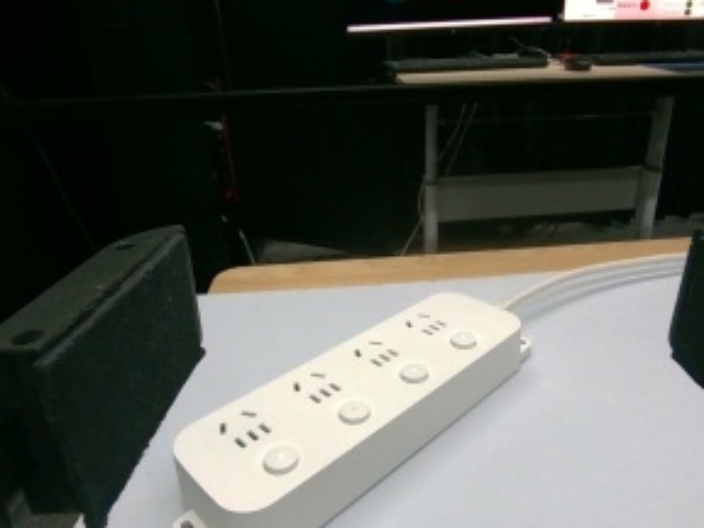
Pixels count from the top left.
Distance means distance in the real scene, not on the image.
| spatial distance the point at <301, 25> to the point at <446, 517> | 6.4 feet. |
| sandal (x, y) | No sandal in view. |
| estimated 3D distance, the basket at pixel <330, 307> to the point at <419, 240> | No basket in view. |
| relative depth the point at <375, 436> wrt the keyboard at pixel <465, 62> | -4.1 feet. |
